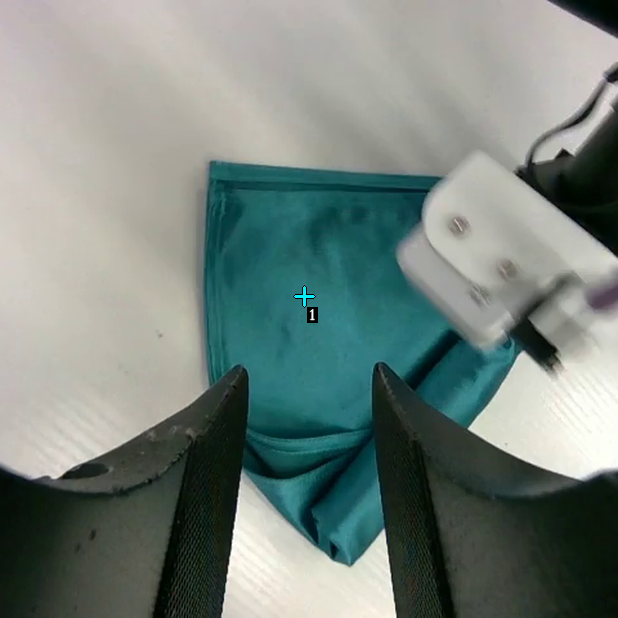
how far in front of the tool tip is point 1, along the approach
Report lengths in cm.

10.0 cm

